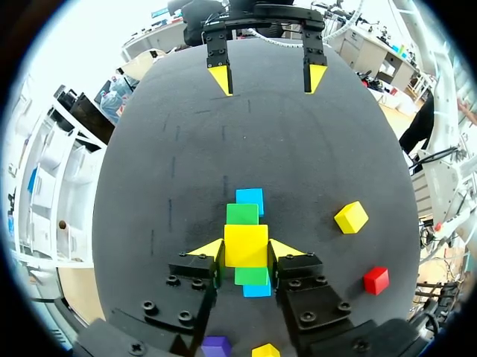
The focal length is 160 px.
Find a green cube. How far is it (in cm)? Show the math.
Pixel: (241, 213)
Endpoints: (226, 214), (258, 214)
Span in the image = 258 − 226 = 32 px
Actual span ≈ 2.8 cm
Distance from the camera = focal length × actual span ÷ span in the image = 160 × 2.8 ÷ 32 = 14.0 cm
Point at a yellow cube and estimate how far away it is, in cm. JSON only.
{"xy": [352, 217], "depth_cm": 15.6}
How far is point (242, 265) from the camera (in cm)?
10.7
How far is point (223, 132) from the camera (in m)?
0.243
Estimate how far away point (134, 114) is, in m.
0.290
